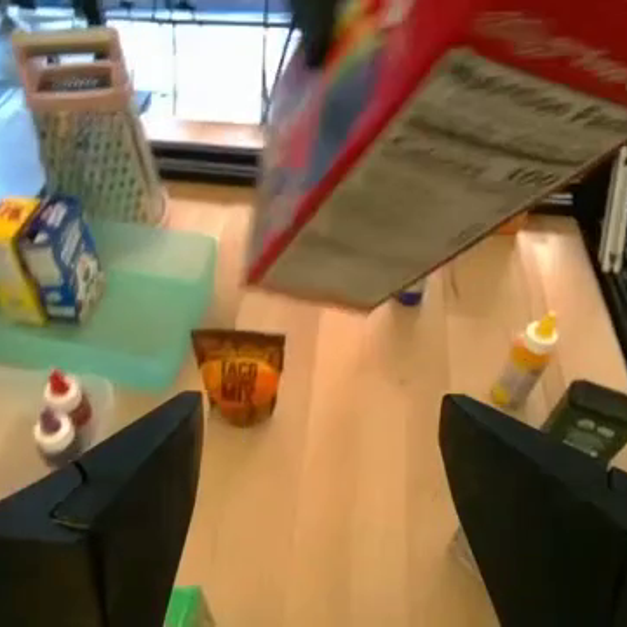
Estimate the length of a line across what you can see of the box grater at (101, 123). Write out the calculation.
Actual size ≈ 11.1 cm
Edges: (39, 138), (136, 116)
Size in the image = √((136 − 39)² + (138 − 116)²) = 99 px
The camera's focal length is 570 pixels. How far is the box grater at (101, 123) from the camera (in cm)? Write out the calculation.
Depth = focal length × actual size / size in the image = 570 × 11.1 / 99 = 63.9 cm
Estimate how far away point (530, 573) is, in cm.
7.6
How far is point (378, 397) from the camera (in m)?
0.571
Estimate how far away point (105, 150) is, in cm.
65.9
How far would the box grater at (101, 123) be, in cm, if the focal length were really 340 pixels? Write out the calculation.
Depth = focal length × actual size / size in the image = 340 × 11.1 / 99 = 38.1 cm
